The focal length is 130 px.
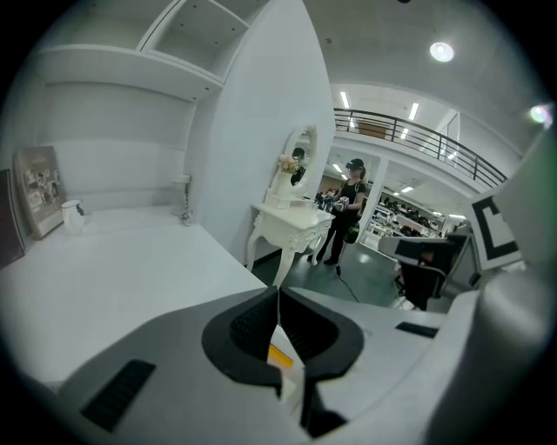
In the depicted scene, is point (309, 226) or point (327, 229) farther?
point (327, 229)

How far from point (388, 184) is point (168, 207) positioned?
17.961 feet

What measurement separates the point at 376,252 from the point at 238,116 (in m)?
4.171

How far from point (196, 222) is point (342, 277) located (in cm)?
197.0

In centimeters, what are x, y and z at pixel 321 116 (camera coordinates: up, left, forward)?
(127.0, -52.5, 127.5)

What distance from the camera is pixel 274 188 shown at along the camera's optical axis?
111.1 centimetres

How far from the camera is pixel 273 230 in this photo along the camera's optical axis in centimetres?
98.0

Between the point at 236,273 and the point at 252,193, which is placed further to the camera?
the point at 252,193

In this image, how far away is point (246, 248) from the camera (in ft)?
3.966

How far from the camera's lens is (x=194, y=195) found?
46.9 cm

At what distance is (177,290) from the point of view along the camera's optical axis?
0.683 ft

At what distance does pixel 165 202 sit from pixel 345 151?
4.533 meters

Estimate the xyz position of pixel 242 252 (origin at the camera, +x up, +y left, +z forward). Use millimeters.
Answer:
(-285, 326, 1176)

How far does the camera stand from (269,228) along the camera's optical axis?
1001 mm

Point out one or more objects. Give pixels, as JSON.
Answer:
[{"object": "oval mirror", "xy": [301, 162]}]

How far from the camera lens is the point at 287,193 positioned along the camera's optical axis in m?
1.129

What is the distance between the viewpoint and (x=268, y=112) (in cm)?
75.7

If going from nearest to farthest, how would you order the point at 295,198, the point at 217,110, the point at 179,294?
the point at 179,294
the point at 217,110
the point at 295,198
